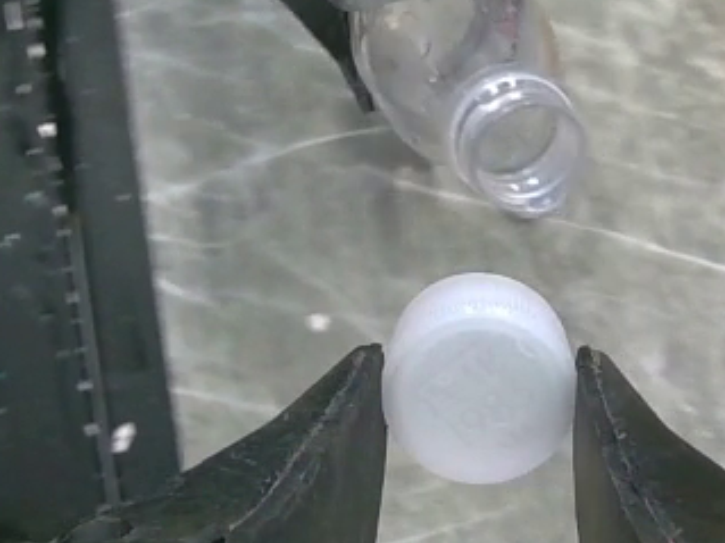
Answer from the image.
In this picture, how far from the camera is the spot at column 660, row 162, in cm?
about 47.7 cm
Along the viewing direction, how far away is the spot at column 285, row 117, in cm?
about 46.1 cm
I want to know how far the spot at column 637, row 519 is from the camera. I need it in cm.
about 7.6 cm
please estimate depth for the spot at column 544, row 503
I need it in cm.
about 45.9 cm
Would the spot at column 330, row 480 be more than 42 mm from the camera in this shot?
yep
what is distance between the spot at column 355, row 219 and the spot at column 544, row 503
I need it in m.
about 0.177 m
